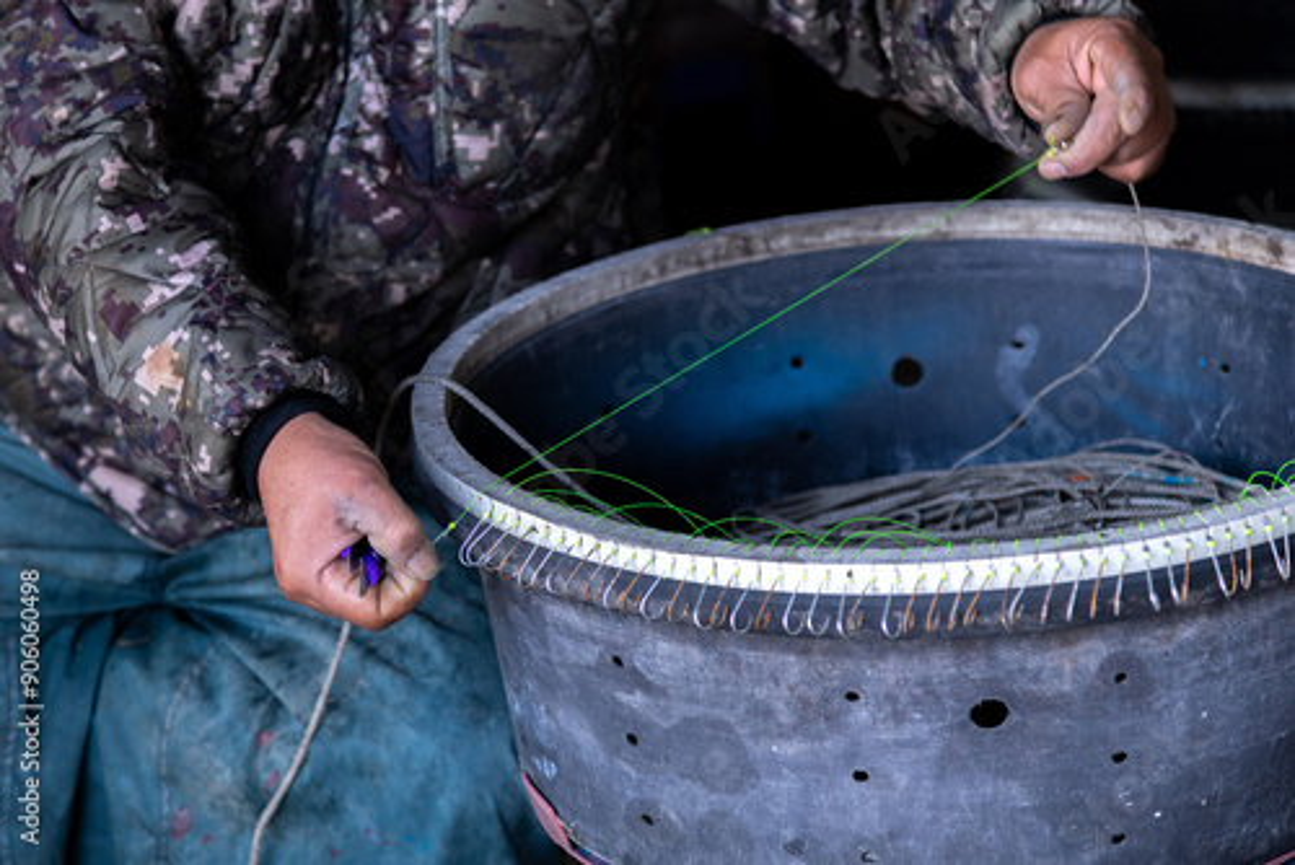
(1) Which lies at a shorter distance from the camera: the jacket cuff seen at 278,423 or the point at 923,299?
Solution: jacket cuff seen at 278,423
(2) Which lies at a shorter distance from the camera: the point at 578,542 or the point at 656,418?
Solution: point at 578,542
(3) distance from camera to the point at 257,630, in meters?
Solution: 1.98
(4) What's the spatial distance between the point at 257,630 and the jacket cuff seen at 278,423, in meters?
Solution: 0.44
